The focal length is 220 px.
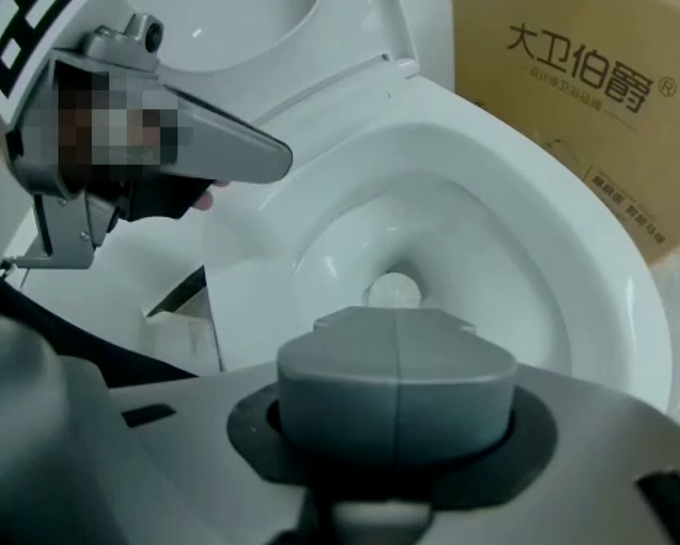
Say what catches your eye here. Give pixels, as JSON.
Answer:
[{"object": "bowl", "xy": [605, 268]}]

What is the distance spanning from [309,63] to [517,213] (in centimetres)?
29.8

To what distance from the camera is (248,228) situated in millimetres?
250

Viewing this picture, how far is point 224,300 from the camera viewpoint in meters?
0.222

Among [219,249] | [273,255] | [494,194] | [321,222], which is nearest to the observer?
[494,194]

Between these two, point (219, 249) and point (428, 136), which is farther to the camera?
point (219, 249)

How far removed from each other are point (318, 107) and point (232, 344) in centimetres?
28.4

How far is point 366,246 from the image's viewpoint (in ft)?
1.270

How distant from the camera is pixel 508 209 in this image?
6.64 inches

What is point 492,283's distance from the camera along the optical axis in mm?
246

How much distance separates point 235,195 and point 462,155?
26.9cm

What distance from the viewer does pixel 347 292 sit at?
0.394m

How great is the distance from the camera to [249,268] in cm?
24.8

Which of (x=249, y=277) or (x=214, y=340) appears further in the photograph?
(x=214, y=340)

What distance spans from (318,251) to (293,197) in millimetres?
107

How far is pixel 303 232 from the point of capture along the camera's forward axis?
311mm

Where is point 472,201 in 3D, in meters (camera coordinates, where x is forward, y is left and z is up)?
(0.233, -0.165, 0.087)

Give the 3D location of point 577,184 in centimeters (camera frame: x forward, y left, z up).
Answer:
(10.6, -19.3, 6.8)
